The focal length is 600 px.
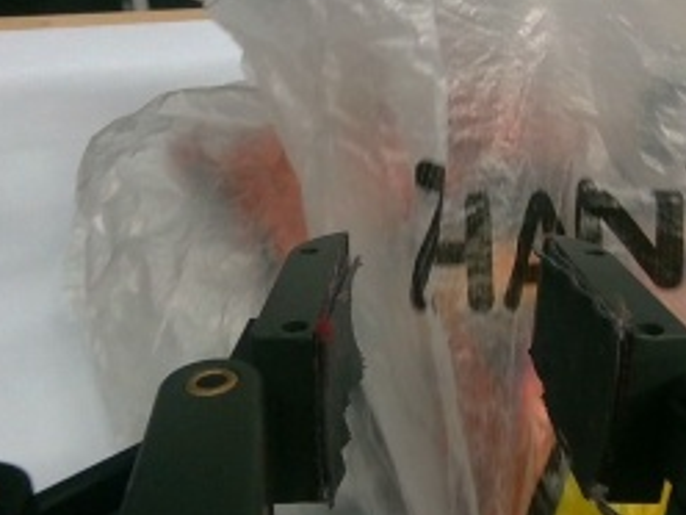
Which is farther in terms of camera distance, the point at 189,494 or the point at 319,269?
the point at 319,269

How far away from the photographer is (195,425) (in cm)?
6.5

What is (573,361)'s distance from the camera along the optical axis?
0.282 feet

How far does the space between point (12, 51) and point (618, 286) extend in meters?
0.367

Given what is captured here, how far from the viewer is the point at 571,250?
0.313 ft

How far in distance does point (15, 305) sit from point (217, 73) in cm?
18.8

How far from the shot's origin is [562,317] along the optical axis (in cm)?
9.0

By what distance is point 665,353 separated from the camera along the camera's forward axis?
0.071m

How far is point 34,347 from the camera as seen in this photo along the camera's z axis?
0.224 meters

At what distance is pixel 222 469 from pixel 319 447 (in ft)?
0.070

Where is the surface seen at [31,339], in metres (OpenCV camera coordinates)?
(-0.112, 0.030, 0.226)

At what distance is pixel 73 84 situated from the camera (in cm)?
33.7

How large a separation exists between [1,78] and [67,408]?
0.208 metres

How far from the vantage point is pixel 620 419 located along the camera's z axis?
0.075 meters

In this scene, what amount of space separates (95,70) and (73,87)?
0.019 m

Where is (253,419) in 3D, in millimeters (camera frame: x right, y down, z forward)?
(-10, 17, 65)

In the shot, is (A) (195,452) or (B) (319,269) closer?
(A) (195,452)

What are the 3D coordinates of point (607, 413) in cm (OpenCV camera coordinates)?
(3.5, 2.0, 7.6)

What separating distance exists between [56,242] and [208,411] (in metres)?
0.219

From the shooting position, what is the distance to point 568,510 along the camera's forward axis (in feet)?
0.436
